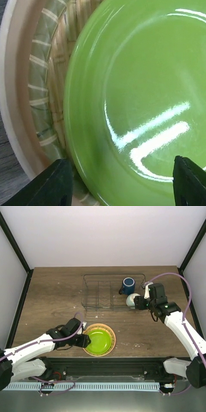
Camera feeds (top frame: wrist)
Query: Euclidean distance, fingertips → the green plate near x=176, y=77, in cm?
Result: The fingertips are 6.9 cm from the green plate near x=176, y=77.
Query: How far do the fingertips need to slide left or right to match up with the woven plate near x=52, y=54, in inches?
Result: 1.3 in to the left.
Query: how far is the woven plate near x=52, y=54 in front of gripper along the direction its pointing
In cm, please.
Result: It's 3.0 cm.
